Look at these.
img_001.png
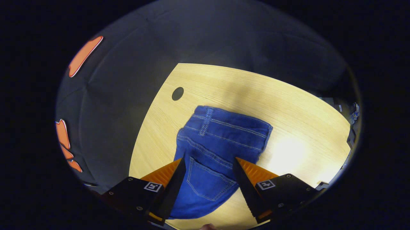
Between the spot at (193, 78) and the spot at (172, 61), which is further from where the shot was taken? The spot at (172, 61).
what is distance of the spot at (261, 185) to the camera 6.0 cm.
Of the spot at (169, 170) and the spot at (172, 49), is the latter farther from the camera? Yes.
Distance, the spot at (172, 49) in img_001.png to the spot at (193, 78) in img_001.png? 23.6 cm.
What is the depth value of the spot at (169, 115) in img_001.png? 35.1 cm.
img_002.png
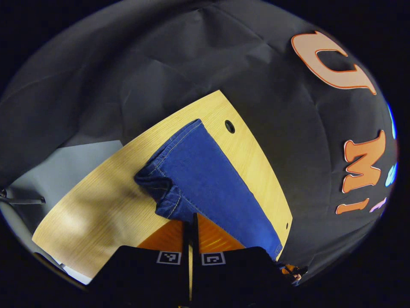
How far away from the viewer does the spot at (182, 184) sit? 26.7 cm.
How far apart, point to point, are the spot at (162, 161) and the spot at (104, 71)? 51.3 cm.
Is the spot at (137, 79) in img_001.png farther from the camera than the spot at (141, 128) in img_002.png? No.
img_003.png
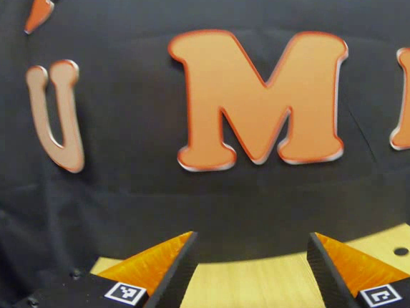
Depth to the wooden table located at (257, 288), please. 59.1 cm.
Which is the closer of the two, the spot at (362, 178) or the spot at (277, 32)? The spot at (277, 32).
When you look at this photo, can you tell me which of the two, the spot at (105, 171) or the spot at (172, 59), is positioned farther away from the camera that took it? The spot at (105, 171).
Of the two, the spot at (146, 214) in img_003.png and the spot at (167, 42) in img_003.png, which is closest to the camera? The spot at (167, 42) in img_003.png.
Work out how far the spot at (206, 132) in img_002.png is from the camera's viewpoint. 38.0 cm.
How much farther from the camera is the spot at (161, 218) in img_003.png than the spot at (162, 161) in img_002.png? 33.1 cm.
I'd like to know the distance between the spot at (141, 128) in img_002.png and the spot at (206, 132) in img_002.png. 56.6 cm.
